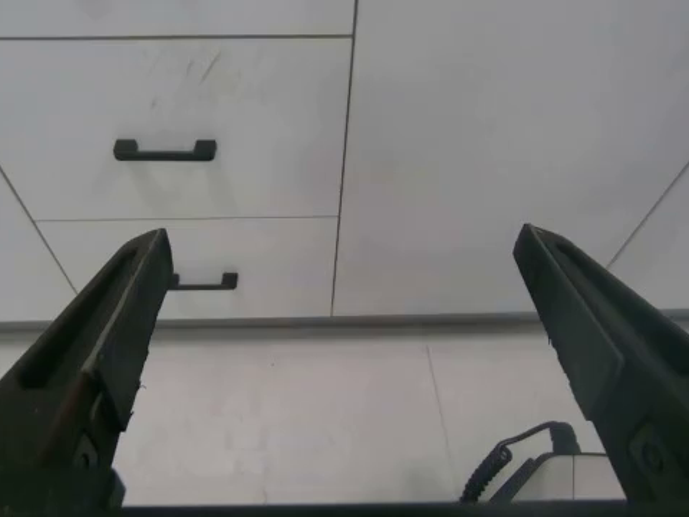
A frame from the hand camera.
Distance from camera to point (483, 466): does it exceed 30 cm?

yes

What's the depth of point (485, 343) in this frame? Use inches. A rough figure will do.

33 in

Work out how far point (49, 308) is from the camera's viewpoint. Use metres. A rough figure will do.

0.65 m

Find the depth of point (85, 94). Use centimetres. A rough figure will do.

41 cm

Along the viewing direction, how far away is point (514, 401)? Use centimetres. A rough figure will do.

79 cm

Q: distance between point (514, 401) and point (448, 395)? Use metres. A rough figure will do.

0.11 m

